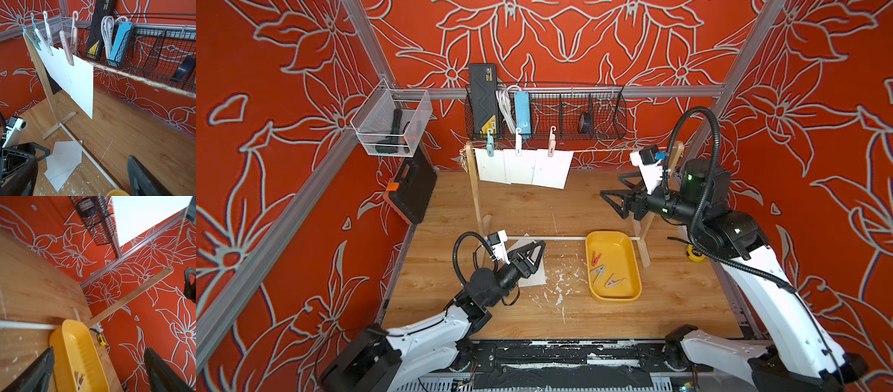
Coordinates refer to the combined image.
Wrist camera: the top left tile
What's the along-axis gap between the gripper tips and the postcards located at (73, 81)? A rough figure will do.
18 cm.
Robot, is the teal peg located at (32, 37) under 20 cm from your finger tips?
No.
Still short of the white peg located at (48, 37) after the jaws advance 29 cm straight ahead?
No.
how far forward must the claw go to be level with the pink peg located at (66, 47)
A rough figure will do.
14 cm.
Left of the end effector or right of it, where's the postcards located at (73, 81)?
Left.
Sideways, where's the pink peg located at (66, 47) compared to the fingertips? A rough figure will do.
3 cm to the left.
